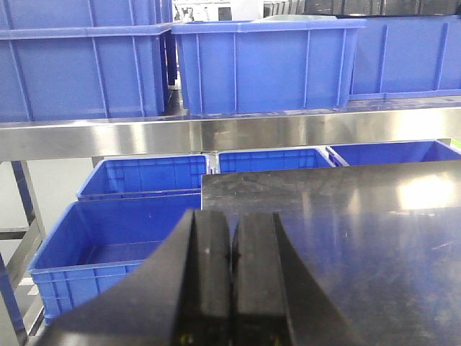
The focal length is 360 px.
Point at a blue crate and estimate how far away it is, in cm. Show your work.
Pixel: (240, 66)
Opposite edges: (180, 69), (352, 62)
Apparent size = sqrt((352 - 180)^2 + (69 - 62)^2) = 172 px
Real size ≈ 32.0 cm
Distance = focal length * real size / apparent size = 360 * 32.0 / 172 = 67.0 cm
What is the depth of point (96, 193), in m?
1.266
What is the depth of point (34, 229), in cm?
144.6
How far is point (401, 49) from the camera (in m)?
0.764
